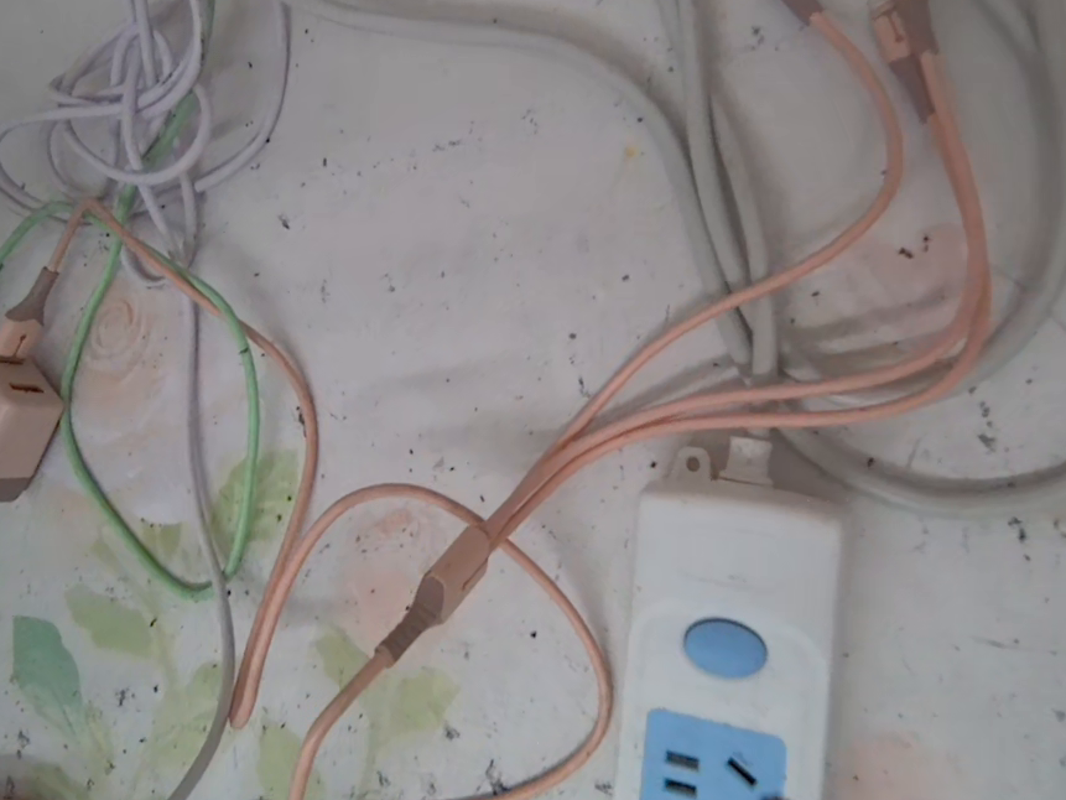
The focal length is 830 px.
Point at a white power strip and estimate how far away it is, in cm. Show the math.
Pixel: (733, 744)
Edge pixels: (619, 752), (825, 767)
Size in pixels = √((825 - 619)² + (767 - 752)²) = 207 px
True size ≈ 5.0 cm
Depth = focal length · true size / size in pixels = 830 · 5.0 / 207 = 20.0 cm
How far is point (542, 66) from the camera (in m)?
0.266
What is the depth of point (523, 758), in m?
0.253
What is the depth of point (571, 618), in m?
0.246
